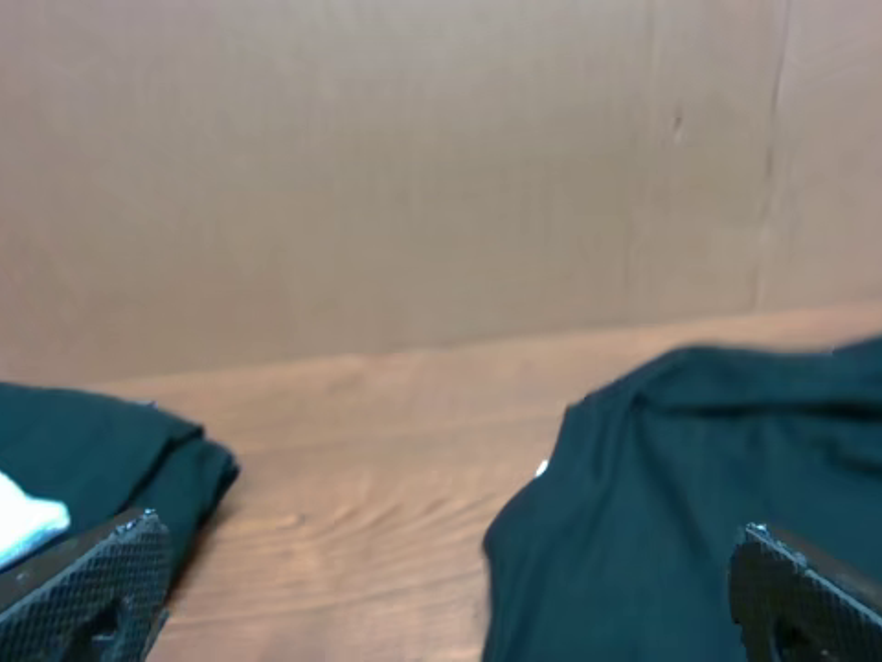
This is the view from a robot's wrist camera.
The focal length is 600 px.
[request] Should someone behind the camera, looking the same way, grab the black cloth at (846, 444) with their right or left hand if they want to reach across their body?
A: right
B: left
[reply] B: left
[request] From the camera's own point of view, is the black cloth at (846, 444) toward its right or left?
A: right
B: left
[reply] A: right
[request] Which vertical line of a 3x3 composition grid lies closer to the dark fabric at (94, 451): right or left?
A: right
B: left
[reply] B: left
